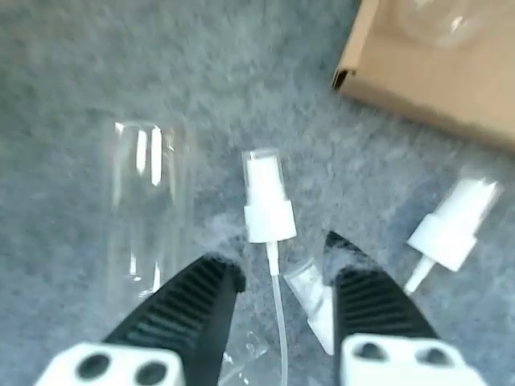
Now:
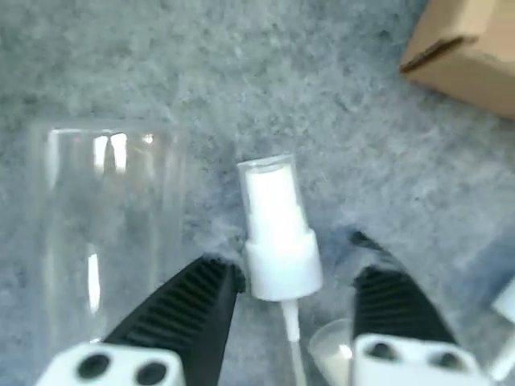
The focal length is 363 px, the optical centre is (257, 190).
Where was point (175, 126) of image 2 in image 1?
[189, 126]
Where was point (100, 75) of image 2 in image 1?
[138, 96]
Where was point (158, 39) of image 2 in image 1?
[176, 71]
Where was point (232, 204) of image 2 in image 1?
[228, 181]
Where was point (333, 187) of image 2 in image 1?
[295, 166]
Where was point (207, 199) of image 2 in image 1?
[210, 177]
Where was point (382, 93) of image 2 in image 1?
[323, 103]
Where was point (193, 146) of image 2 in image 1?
[201, 141]
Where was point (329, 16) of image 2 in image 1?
[286, 55]
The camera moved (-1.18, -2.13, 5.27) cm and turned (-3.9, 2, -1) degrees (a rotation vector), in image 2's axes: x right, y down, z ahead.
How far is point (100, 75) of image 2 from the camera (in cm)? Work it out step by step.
Match in image 1: (138, 96)
Lens distortion: small
With the camera's turn undone = (138, 96) rotated by (3.9, -2, 1) degrees = (123, 66)
Parallax in x = 123 - 100 = 23 px
Pixels from centre = 123 - 257 = -134 px
Depth = (focal length * move right - pixels from centre * move ahead) / parallax = (363 * (-1.18) - (-134) * 5.27) / 23 = (-428.34 - (-706.18)) / 23 = 277.84 / 23 = 12.1 cm
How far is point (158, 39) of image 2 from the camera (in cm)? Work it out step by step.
Match in image 1: (176, 71)
Lens distortion: small
With the camera's turn undone = (176, 71) rotated by (3.9, -2, 1) degrees = (163, 40)
Parallax in x = 163 - 158 = 5 px, too small to triangulate
Depth by eye: about 11.2 cm
